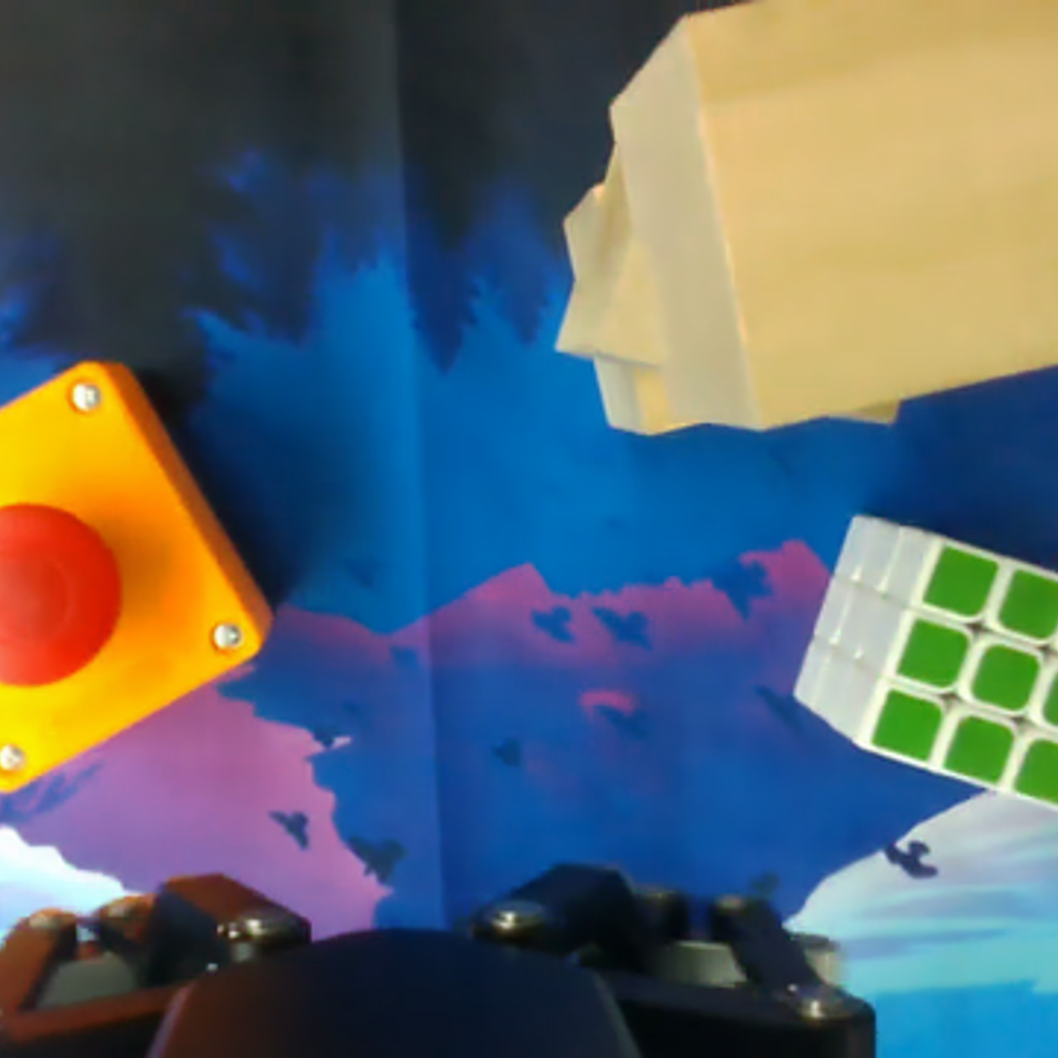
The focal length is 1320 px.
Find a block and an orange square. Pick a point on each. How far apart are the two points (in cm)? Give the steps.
Block: pixel (971, 645), depth ≈ 32.2 cm
Orange square: pixel (69, 454), depth ≈ 30.5 cm
Gap across the image ≈ 21.9 cm
Depth gap = 32.2 - 30.5 = 1.7 cm
Straight-line distance = √(gap across the image² + depth gap²) = √(21.9² + 1.7²) = 22.0 cm
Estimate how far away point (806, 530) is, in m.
0.37
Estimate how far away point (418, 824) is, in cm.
38.0
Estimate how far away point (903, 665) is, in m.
0.32
